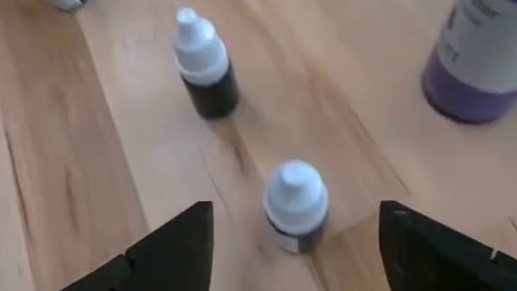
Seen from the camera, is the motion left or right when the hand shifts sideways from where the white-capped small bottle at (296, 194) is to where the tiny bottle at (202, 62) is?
Left
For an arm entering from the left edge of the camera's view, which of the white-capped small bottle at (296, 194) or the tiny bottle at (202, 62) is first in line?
The tiny bottle
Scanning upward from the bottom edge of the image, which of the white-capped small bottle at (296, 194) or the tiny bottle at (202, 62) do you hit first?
The white-capped small bottle
